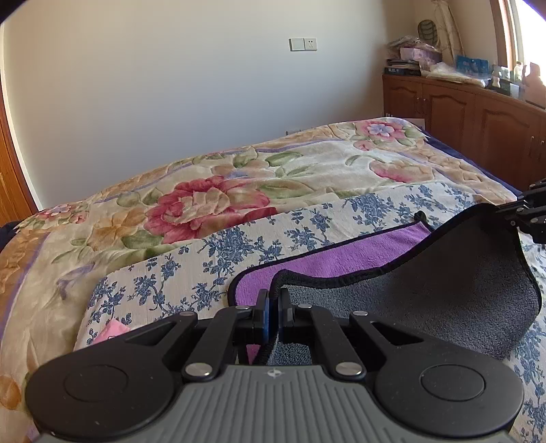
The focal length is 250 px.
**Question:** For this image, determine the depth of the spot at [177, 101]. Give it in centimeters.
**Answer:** 118.4 centimeters

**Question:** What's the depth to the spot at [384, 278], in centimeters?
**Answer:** 20.5 centimeters

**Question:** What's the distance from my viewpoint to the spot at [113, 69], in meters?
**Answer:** 0.950 meters

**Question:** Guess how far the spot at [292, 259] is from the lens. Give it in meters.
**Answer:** 0.300 meters

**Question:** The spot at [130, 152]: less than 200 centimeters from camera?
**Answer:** yes

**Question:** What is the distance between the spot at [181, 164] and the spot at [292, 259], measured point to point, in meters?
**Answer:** 0.537 meters

